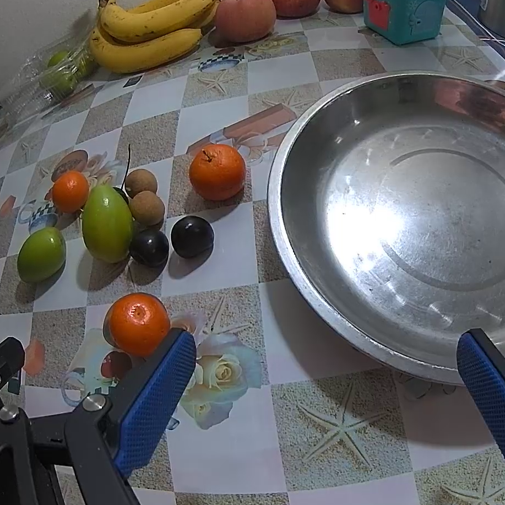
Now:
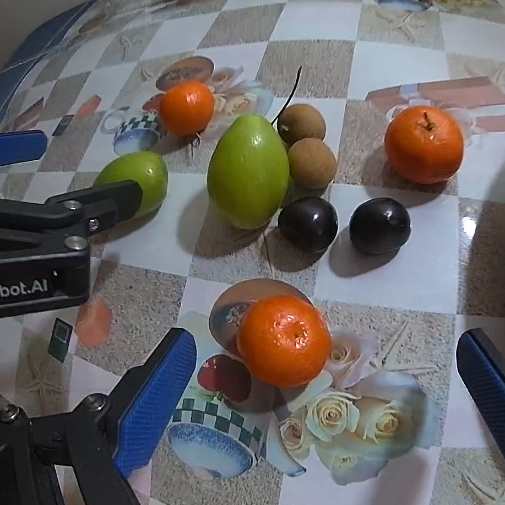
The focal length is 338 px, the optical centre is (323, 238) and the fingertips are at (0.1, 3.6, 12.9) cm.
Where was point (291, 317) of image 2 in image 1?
[136, 305]
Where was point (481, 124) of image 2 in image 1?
[271, 142]
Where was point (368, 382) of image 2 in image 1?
[204, 345]
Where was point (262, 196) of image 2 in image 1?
[115, 237]
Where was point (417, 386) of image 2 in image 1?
[238, 341]
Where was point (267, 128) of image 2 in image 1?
[112, 191]
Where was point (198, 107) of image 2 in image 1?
[76, 189]
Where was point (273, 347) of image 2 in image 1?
[126, 326]
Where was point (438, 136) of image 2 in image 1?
[216, 163]
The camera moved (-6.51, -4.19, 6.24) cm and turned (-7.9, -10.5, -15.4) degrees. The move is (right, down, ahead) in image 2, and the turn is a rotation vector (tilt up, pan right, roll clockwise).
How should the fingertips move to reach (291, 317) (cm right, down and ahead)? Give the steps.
Same point in image 1: (136, 305)
Lens distortion: noticeable, but triangulation still works here
Without the rotation = (136, 305) rotated by (7.9, 10.5, 15.4) degrees = (207, 215)
Parallax in y = 215 − 317 = -102 px
Pixels from centre = 215 − 238 = -23 px
Depth = (focal length × move down − pixels from centre × move ahead) / parallax = (338 × (-4.19) − (-23) × 6.24) / (-102) = (-1416.22 − (-143.52)) / (-102) = -1272.7 / (-102) = 12.5 cm
Right of the camera = (x − centre x) × depth / focal length = (291 − 323) × 12.5 / 338 = -1.2 cm
Down from the camera = (y − centre y) × depth / focal length = (317 − 238) × 12.5 / 338 = 2.9 cm
From the fingertips = (right, down, depth) − fingertips = (-1.2, 2.9, 12.5) − (0.1, 3.6, 12.9) = (-1.3, -0.7, -0.4) cm
Would the fingertips close on that exact spot? yes
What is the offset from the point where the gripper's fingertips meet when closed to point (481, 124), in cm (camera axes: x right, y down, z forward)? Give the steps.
Same point in image 1: (271, 142)
Lens distortion: too large to triangulate
Depth ≈ 18.1 cm
Right of the camera ≈ 9.6 cm
Down from the camera ≈ -6.9 cm
From the fingertips = (right, down, depth) − fingertips = (9.6, -6.9, 18.1) − (0.1, 3.6, 12.9) = (9.5, -10.5, 5.2) cm
Would the fingertips close on that exact spot? no
